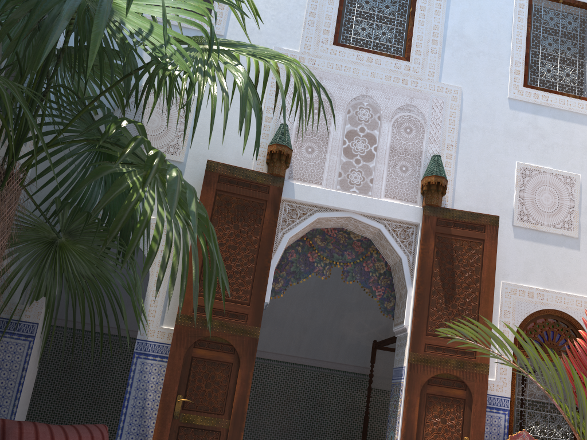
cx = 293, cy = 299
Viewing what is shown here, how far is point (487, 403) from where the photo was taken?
12.0 feet

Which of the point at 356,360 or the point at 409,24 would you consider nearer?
the point at 409,24

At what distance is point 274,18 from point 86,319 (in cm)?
401

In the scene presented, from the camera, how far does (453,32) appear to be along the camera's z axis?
166 inches

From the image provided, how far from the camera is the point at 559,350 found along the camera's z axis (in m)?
3.83

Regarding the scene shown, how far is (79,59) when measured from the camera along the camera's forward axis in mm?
2753

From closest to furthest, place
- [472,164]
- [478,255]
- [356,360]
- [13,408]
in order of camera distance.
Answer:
1. [13,408]
2. [478,255]
3. [472,164]
4. [356,360]

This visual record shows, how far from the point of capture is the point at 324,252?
13.1 feet

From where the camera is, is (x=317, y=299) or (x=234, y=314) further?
(x=317, y=299)

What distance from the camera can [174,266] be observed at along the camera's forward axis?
281cm

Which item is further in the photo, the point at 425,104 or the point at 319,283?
the point at 319,283

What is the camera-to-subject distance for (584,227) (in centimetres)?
403

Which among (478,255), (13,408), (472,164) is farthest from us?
(472,164)

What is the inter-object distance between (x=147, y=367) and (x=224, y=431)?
26.7 inches

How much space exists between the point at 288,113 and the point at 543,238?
2.23 meters

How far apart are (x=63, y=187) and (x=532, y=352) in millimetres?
3265

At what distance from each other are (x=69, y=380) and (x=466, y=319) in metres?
4.60

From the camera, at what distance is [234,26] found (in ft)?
13.0

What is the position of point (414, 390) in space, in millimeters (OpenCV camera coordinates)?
(848, 641, 3527)

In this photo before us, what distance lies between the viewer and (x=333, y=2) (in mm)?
4114

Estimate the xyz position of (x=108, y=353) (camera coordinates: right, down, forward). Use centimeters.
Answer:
(-223, 65, 605)

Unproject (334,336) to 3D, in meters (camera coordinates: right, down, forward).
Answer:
(0.53, 0.47, 6.44)

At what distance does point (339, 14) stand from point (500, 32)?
140 centimetres
